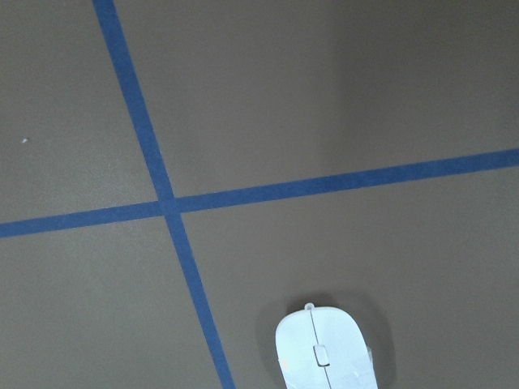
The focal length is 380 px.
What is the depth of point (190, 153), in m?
0.21
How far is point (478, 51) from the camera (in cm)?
17.9
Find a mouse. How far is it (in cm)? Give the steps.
Location: (323, 352)
Endpoints: (276, 345), (366, 345)
Size in pixels = 366 - 276 = 90 px
Actual size ≈ 5.8 cm
Depth = focal length * actual size / size in pixels = 380 * 5.8 / 90 = 24.5 cm
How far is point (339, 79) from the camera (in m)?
0.19
